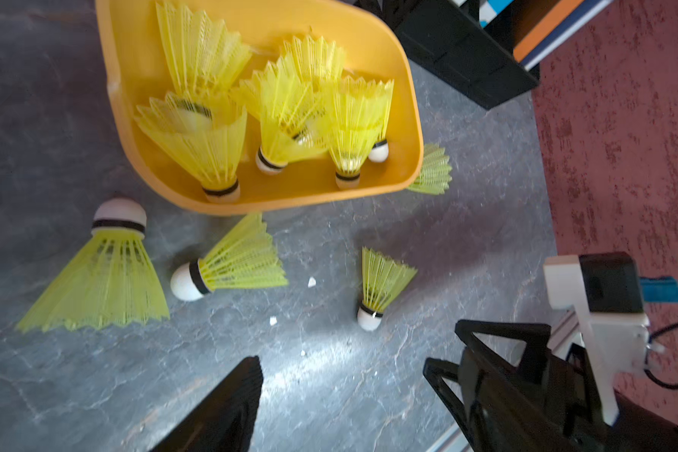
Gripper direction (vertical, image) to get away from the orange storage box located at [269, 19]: down.
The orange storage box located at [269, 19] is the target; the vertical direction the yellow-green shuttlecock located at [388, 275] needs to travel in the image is up.
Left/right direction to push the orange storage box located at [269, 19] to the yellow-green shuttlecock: right.
